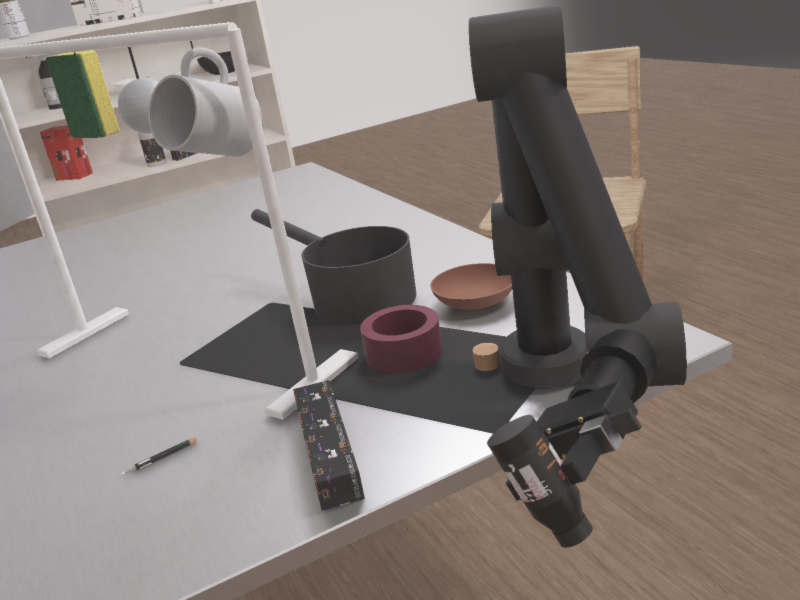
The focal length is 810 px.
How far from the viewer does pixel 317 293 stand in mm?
1224

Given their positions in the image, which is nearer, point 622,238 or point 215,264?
point 622,238

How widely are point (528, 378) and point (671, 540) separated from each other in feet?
3.136

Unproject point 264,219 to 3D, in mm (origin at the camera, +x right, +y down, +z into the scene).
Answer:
(-232, -138, 1379)

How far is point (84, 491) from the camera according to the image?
3.042 ft

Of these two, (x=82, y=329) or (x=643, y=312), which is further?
(x=82, y=329)

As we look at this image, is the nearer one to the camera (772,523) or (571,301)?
(571,301)

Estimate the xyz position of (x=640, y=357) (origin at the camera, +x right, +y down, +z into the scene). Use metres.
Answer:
(0.231, 0.055, 0.773)

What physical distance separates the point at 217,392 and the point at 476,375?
35.2cm

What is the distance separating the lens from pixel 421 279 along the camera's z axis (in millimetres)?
1335

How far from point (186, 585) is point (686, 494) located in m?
1.386

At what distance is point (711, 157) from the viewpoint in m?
4.028

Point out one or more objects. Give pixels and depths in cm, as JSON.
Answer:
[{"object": "mug", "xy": [212, 112], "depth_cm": 90.2}]

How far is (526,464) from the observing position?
2.036 feet

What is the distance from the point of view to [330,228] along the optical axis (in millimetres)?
1646

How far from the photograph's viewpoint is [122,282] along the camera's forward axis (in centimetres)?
154.4

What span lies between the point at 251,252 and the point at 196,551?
86.1 centimetres

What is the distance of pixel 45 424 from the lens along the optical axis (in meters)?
1.085
